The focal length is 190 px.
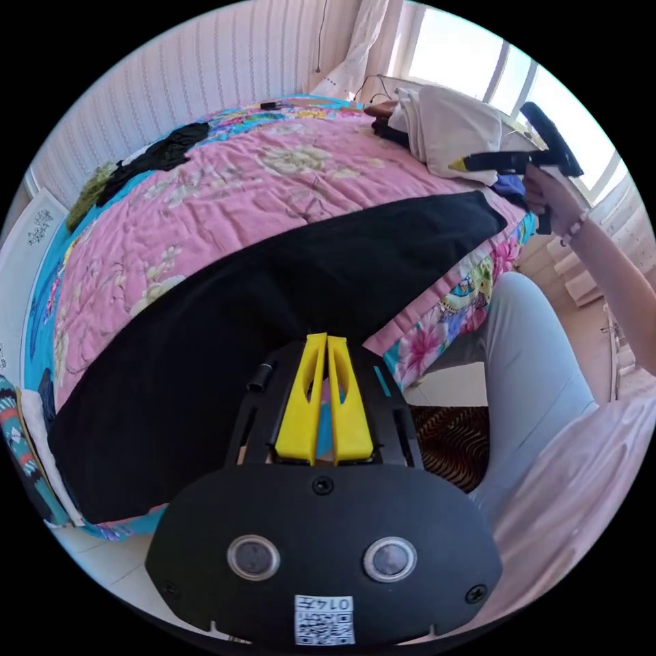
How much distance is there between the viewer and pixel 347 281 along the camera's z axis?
10.80 inches

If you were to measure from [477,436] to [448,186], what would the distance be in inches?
27.81

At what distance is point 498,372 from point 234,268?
0.553 meters

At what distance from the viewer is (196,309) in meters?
0.230

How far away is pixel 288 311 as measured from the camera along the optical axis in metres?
0.249

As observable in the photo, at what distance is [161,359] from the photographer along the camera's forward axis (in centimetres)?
20.2

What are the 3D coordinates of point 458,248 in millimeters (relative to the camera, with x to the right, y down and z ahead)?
(271, -183, 336)

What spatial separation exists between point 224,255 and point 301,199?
0.666 ft

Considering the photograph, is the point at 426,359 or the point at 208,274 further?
the point at 426,359

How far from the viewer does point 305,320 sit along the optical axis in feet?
0.831

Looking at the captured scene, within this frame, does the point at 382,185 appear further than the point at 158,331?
Yes

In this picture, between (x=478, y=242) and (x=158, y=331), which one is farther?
(x=478, y=242)

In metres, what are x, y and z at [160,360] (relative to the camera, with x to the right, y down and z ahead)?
(-0.233, 0.036, 0.201)

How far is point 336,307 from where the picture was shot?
262mm

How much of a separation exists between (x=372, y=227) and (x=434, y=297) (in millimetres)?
170

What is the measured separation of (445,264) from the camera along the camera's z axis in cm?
32.1

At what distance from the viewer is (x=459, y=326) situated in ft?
1.271

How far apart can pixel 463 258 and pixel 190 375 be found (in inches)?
20.87

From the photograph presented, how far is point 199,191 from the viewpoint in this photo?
1.160 ft

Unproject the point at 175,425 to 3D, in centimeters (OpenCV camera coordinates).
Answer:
(-20.1, 11.8, 18.4)

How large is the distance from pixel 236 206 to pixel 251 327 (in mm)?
305
